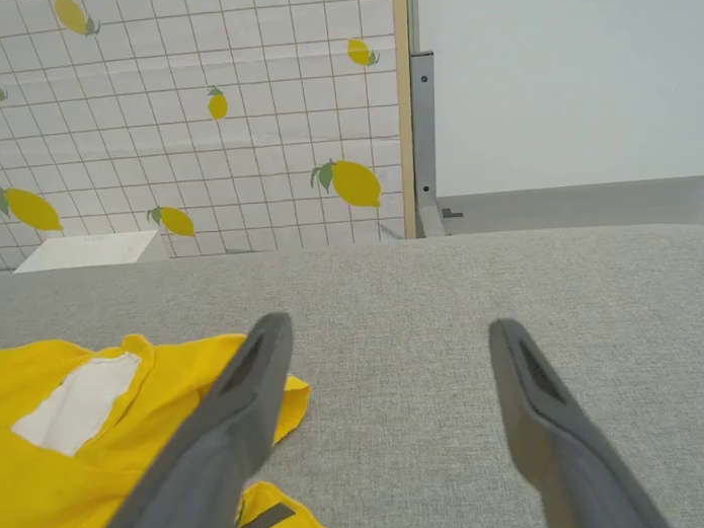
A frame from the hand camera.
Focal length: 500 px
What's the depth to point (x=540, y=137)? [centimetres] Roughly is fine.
99
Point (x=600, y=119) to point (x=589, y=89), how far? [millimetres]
66
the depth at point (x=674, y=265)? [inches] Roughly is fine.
14
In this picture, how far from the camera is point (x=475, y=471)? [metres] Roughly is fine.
0.21
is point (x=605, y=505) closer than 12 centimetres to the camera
yes
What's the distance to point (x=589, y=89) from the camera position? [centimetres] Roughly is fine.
94
